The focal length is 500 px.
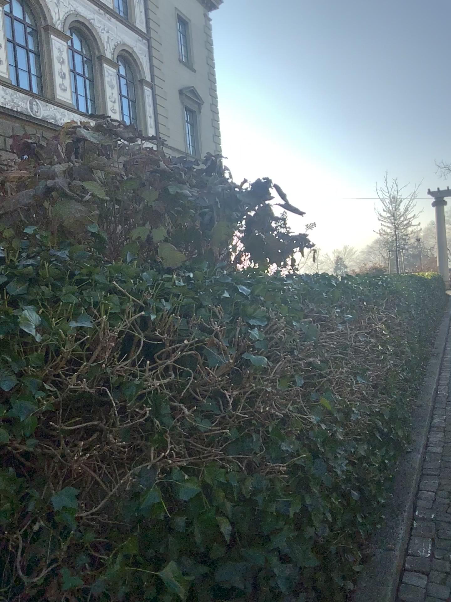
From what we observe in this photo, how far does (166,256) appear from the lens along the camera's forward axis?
1.99 metres

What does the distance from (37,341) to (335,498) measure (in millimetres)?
1378

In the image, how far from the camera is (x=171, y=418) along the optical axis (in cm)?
156

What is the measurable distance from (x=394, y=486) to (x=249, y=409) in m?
2.17

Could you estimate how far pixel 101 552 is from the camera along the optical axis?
4.51 feet

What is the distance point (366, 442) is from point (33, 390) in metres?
2.02

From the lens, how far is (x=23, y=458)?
1494mm

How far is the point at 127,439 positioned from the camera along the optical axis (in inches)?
56.3

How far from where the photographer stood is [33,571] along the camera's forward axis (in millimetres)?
1231

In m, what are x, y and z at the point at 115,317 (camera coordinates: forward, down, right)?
(1.53, 0.07, -0.34)

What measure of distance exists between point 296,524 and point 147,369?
2.35ft

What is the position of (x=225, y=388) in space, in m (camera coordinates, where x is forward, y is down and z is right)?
(1.73, 0.32, 0.00)

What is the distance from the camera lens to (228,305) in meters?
1.85

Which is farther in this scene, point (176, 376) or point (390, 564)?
point (390, 564)

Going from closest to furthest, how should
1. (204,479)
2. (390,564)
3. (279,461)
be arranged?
(204,479) < (279,461) < (390,564)

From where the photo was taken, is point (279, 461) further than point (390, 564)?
No

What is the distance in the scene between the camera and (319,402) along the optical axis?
1.99 m

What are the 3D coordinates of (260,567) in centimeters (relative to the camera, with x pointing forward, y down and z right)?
(147, 80, 11)

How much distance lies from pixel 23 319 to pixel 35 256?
0.35 m

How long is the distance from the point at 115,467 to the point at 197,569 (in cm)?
38

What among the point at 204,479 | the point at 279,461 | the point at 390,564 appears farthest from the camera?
the point at 390,564

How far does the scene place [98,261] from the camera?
182 centimetres
